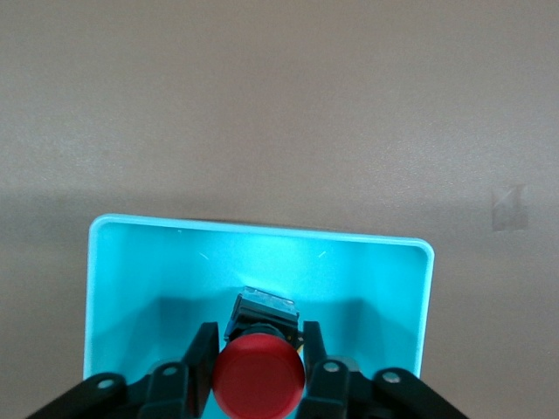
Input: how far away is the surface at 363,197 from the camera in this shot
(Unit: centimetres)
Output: 20.9 cm.
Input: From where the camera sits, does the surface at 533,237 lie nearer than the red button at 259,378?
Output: No.
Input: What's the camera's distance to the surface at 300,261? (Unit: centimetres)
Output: 20.7 cm.
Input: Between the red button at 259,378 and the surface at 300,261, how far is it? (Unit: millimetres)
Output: 86 mm.
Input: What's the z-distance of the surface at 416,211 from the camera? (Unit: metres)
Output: 0.211 m.
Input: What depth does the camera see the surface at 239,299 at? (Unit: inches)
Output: 7.1 in.
